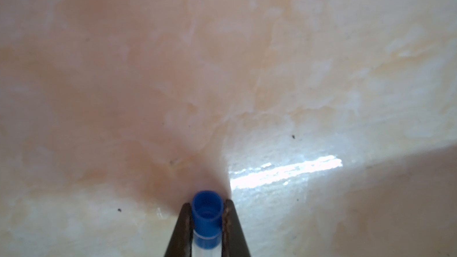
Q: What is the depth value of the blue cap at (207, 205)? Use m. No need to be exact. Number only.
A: 0.09
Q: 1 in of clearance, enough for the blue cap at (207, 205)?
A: yep
